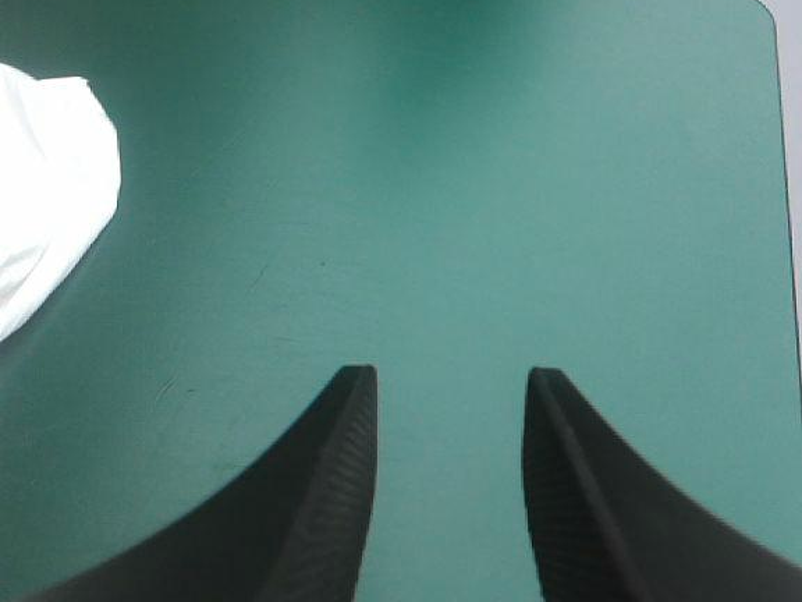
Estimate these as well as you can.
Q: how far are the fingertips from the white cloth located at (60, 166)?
About 0.390 metres.
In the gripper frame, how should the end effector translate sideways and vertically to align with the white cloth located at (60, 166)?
Left 0.237 metres / down 0.037 metres.
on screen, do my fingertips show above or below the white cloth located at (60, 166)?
Below.
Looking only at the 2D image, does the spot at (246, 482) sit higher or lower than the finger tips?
Lower.
